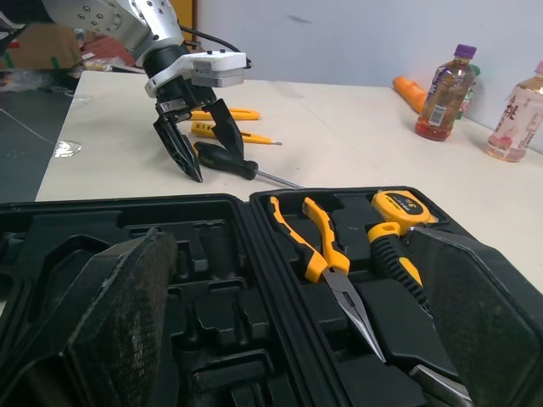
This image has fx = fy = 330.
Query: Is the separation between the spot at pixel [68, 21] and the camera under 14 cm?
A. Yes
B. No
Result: B
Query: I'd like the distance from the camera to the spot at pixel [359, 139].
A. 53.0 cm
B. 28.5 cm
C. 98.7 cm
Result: A
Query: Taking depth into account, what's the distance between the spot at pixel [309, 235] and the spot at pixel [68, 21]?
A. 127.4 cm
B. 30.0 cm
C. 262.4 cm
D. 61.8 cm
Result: B
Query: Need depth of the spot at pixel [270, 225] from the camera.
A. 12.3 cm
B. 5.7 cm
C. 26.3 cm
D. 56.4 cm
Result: C
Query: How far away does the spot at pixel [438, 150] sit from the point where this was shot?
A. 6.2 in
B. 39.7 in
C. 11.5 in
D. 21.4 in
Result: D
